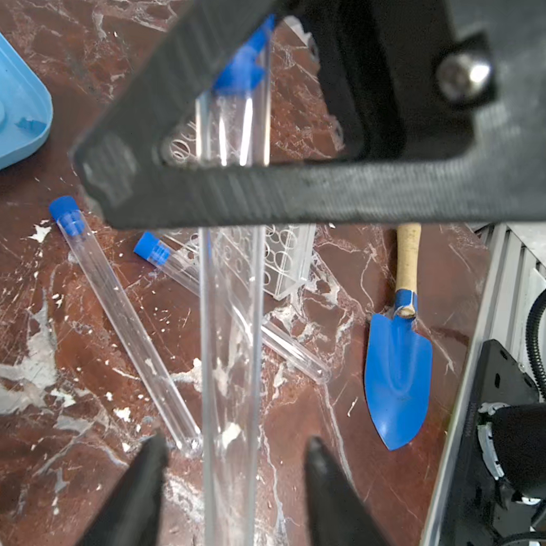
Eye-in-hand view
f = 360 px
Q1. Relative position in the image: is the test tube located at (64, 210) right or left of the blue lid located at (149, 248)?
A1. Left.

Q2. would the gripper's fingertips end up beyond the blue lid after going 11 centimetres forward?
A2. Nope.

